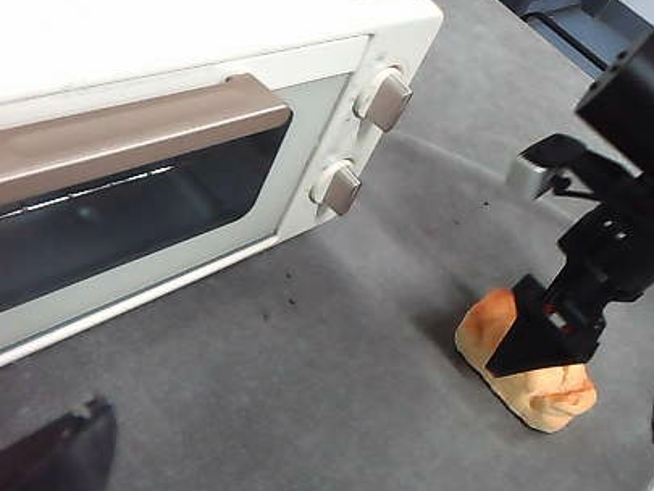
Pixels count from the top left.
**Question:** I need to know: is the spot at (477, 118) over 1.5 m from the camera? Yes or no?
**Answer:** no

**Question:** What is the direct line distance between the spot at (477, 118) and the spot at (76, 430) in m? No need to be exact.
**Answer:** The real-world distance between the spot at (477, 118) and the spot at (76, 430) is approximately 0.71 m.

**Question:** At what distance from the camera does the spot at (231, 76) appear in m? No need to be exact.
**Answer:** Relative to the camera, the spot at (231, 76) sits at a depth of 0.32 m.

**Question:** For this image, determine the depth of the spot at (527, 128). Report lengths in m. No need to be exact.
**Answer:** The spot at (527, 128) appears at a camera distance of 0.80 m.

**Question:** What distance separates the spot at (223, 372) from the camera in m? No need to be exact.
**Answer:** From where the picture was taken, the spot at (223, 372) is about 0.45 m away.

**Question:** Give me the range from the camera to the spot at (467, 97). Report lengths in m. No need to be exact.
**Answer:** From the look of it, the spot at (467, 97) is 0.79 m from the camera.

**Question:** The spot at (76, 430) further away than the spot at (388, 432)? Yes or no?
**Answer:** no

**Question:** how far apart the spot at (231, 76) and the spot at (467, 97)
Report lengths in m. No need to be exact.
**Answer:** The direct distance between the spot at (231, 76) and the spot at (467, 97) works out to 0.52 m.

